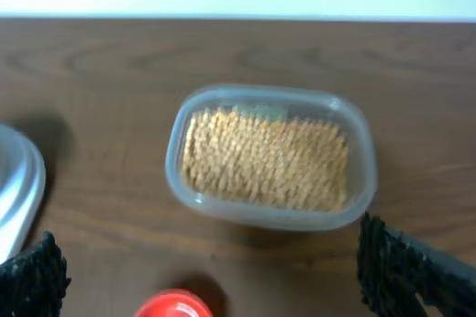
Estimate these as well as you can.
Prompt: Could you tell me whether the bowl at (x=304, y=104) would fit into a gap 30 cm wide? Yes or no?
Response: yes

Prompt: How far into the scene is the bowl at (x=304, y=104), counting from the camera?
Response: It's about 10.5 in away.

